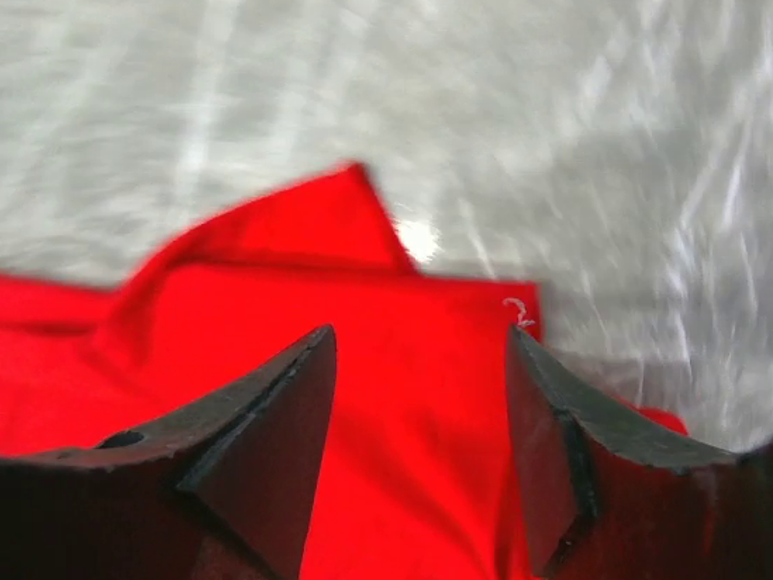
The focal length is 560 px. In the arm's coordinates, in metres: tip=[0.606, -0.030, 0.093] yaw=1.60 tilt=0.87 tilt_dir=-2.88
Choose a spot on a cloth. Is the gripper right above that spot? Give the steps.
Cloth: pixel (416, 521)
Where the gripper would land: (469, 313)
Error right in the image ≈ -0.022 m
Error up in the image ≈ -0.084 m
Image right, in the arm's axes = (cos(yaw), sin(yaw)) = (cos(1.60), sin(1.60)) = (-0.029, 1.000)
Image up, in the arm's axes = (-sin(yaw), cos(yaw)) = (-1.000, -0.029)
Move = error right × image right + error up × image up = -0.022 × (-0.029, 1.000) + (-0.084) × (-1.000, -0.029) = (0.085, -0.020) m
New position = tip + move = (0.606, -0.030) + (0.085, -0.020) = (0.691, -0.050) m
Distance to move = √(0.085² + (-0.020)²) = 0.087 m
Lined up (within 0.02 m)? 0.087 ≥ 0.02, so no
